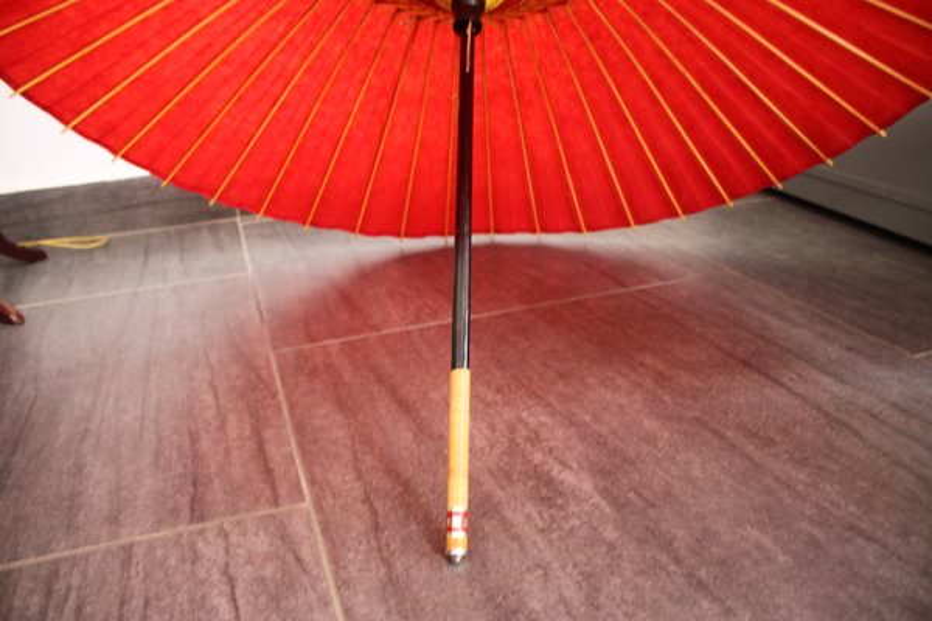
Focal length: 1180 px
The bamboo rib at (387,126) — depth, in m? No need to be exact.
1.55 m
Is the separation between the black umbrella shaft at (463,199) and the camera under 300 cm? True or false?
True
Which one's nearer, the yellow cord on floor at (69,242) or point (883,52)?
Point (883,52)
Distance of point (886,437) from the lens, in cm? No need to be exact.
135 cm
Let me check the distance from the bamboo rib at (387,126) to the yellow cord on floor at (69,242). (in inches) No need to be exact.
36 in
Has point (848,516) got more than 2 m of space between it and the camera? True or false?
False
